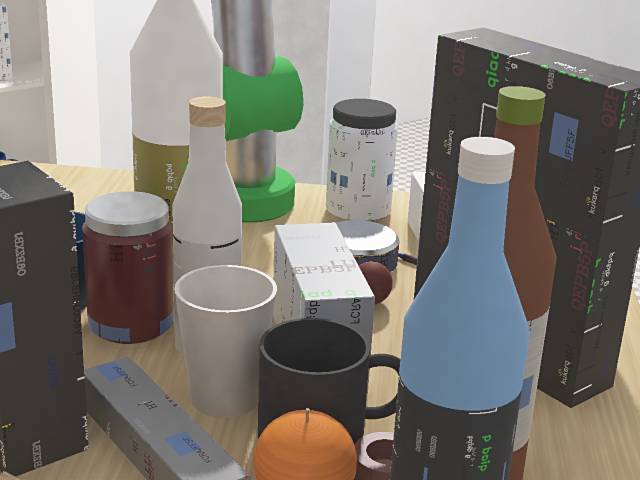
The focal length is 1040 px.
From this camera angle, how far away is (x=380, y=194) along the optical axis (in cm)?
121.3

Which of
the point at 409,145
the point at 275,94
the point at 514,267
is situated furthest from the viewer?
the point at 409,145

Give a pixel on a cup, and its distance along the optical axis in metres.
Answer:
(224, 335), 0.811 metres

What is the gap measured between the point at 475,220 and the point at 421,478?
0.554ft

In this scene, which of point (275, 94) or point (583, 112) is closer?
point (583, 112)

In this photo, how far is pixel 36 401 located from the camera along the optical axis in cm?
76.0

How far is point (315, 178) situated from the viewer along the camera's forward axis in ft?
9.368

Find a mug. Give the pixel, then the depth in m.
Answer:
(319,389), 0.770 m

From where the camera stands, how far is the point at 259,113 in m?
1.170

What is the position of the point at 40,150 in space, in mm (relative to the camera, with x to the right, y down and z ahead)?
(-648, -208, 2419)

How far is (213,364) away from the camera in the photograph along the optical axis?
827 mm

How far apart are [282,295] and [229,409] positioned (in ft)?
0.461

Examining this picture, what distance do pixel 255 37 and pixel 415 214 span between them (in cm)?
26.9

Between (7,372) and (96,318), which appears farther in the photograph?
(96,318)

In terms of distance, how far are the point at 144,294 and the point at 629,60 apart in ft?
15.978

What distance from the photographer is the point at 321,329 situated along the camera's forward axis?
84.2cm

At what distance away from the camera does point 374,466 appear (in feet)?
2.537

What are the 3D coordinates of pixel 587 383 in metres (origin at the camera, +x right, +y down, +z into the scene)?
(0.229, 0.123, 0.891)

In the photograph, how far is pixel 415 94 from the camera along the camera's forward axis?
4.480m
